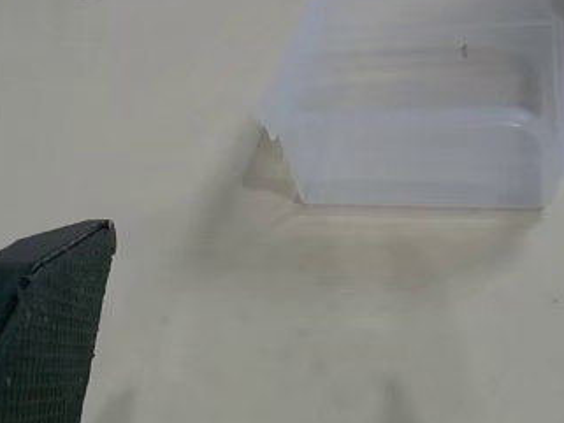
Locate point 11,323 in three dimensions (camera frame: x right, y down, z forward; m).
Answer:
(-0.027, 0.011, 0.069)

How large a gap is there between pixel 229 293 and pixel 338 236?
1.86 inches

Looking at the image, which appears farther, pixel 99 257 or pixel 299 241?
pixel 299 241

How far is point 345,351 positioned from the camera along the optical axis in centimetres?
22.7

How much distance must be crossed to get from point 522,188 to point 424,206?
0.122 ft

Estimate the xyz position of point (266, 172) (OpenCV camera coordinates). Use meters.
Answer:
(-0.007, -0.017, 0.309)

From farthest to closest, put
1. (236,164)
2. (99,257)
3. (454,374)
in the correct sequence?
(236,164) → (454,374) → (99,257)

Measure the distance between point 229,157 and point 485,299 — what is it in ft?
0.47

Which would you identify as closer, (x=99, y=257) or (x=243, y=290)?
(x=99, y=257)

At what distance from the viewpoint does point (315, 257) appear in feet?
0.86

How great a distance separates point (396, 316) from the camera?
0.23 m

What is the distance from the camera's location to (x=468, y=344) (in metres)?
0.22

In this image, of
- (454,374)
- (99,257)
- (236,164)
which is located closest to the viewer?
(99,257)

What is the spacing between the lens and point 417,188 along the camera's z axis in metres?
0.27

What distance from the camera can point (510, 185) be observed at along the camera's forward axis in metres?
0.26

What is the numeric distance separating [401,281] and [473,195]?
48 mm

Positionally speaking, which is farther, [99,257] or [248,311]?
[248,311]

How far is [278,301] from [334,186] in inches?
2.21

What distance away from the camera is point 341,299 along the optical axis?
0.802 feet

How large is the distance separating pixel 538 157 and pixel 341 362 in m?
0.11

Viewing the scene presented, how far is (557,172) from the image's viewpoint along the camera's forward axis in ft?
0.86

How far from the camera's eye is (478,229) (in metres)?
0.25

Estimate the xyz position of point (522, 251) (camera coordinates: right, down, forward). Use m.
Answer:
(0.084, 0.014, 0.240)
